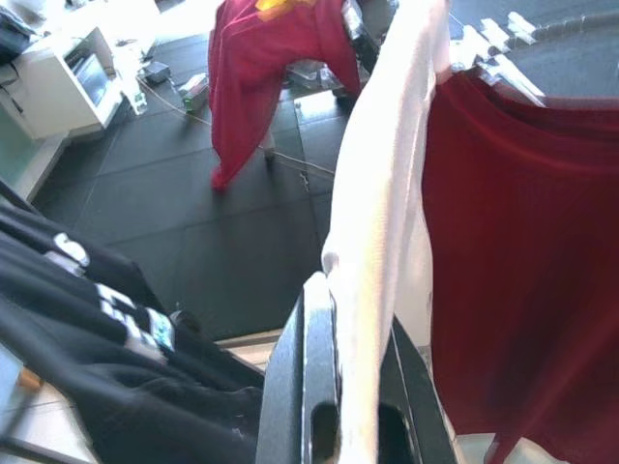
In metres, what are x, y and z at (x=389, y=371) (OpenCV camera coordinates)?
(0.015, 0.027, 0.075)

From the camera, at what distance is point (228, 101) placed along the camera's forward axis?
116.3 centimetres

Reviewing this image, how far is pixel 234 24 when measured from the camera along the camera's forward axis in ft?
3.798

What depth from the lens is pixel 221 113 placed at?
120.4cm

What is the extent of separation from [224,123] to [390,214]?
1208 mm

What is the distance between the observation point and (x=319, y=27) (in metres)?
1.064

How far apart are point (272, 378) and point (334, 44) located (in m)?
1.108

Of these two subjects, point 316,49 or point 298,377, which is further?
point 316,49

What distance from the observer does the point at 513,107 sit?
25.3cm

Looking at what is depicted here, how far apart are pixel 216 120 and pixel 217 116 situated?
0.016 meters

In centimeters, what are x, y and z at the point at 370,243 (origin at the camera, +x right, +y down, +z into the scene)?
(1.2, 0.2, 7.9)

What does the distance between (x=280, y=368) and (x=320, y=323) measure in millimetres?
12

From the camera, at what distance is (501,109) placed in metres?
0.258

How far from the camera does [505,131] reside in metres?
0.261

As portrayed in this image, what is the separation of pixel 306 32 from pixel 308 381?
1.163m

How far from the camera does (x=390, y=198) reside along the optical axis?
84mm

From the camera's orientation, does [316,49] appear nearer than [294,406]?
No

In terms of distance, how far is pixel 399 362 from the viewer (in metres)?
0.077

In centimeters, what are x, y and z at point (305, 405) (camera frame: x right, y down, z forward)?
(-0.1, 3.1, 7.0)

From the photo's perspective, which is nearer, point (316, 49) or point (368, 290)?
point (368, 290)
